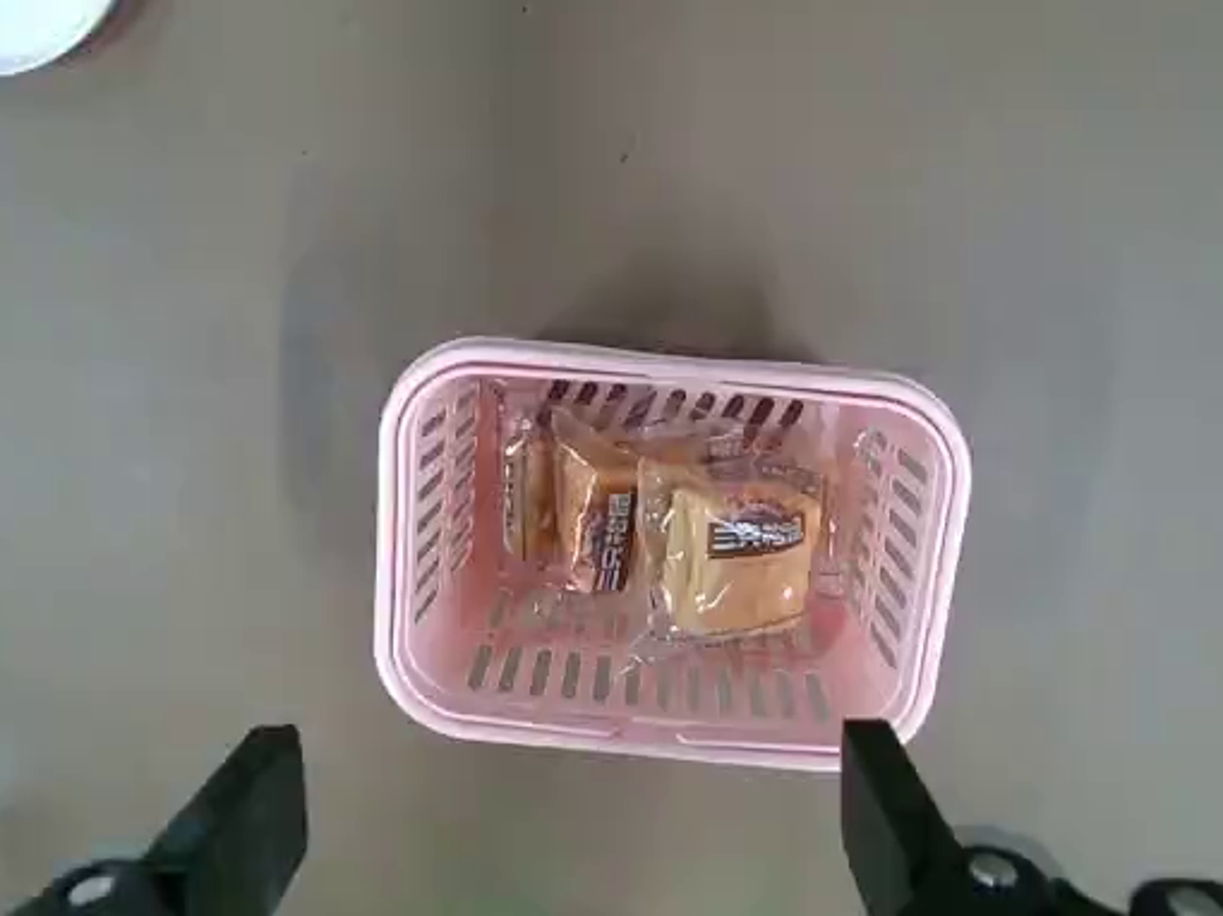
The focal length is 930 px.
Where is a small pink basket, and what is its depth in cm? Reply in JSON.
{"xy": [476, 667], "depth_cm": 50.6}
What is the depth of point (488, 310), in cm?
56.9
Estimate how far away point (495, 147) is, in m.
0.548
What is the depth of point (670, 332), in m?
0.569
